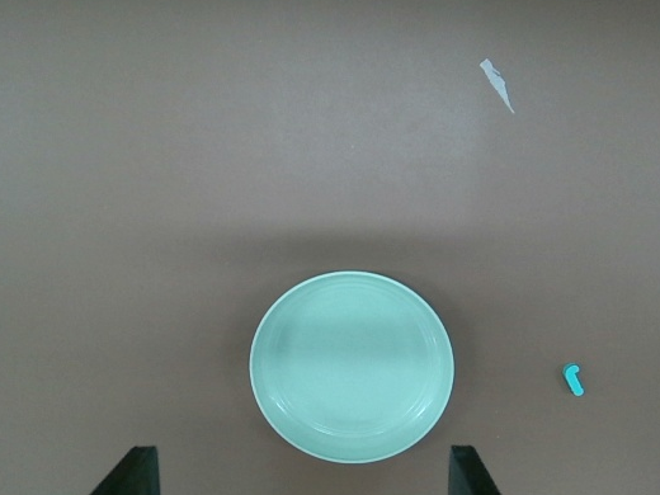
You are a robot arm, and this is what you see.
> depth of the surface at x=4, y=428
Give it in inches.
~21.0 in
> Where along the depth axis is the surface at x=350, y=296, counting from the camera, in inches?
~18.9 in
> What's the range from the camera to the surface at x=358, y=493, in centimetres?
~51.9 cm
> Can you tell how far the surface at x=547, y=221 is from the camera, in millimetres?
~466 mm
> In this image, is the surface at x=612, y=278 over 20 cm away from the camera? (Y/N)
Y
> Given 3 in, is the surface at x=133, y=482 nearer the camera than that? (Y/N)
N
